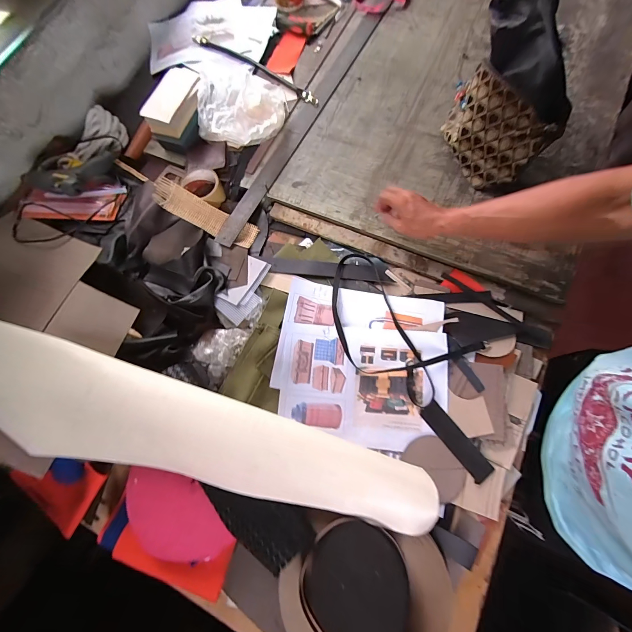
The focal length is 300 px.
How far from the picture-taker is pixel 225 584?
494mm

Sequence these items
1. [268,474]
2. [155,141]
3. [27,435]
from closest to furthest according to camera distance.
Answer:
[268,474], [27,435], [155,141]

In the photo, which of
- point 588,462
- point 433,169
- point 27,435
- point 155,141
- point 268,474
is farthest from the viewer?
point 155,141

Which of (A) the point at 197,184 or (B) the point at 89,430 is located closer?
(B) the point at 89,430

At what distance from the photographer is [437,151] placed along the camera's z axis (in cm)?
71.2

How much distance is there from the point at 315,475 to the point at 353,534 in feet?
0.317

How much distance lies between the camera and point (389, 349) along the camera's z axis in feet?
1.839

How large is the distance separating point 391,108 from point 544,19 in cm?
32.6

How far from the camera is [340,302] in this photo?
0.596 meters

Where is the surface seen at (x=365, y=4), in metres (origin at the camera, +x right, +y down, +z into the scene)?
(0.142, -0.890, 0.863)

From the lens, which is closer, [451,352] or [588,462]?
[588,462]

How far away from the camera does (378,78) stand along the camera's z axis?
0.793 metres

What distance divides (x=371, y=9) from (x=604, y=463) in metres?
1.178

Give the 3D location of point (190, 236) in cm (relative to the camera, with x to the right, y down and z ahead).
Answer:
(-28.0, -17.7, 67.3)

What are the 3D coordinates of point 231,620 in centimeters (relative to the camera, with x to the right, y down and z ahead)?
(-13.6, 49.1, 48.8)

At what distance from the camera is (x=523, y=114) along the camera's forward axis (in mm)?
547

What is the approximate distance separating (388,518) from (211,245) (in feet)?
2.027

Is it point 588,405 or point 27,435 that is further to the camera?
point 27,435

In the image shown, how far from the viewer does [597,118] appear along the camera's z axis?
0.698m

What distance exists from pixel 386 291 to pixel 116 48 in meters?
1.035

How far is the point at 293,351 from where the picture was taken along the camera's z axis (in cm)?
56.7

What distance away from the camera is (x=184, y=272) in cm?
63.9

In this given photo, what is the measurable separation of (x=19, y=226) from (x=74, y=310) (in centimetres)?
31.2
